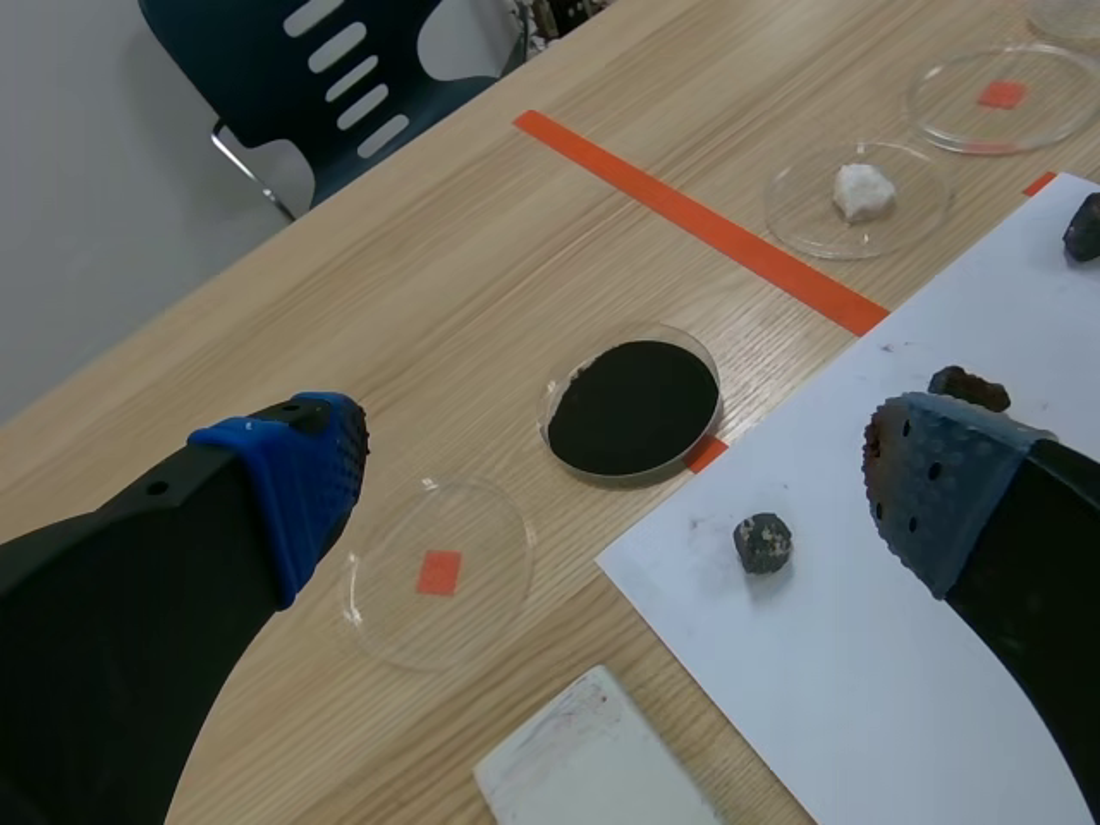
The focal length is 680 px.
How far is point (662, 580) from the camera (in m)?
0.273
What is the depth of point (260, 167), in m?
1.046
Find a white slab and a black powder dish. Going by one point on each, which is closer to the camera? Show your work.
White slab: pixel (586, 763), depth ≈ 23.1 cm
Black powder dish: pixel (640, 403), depth ≈ 32.2 cm
Depths: 23.1 < 32.2
Closer: white slab
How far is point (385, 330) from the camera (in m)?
0.414
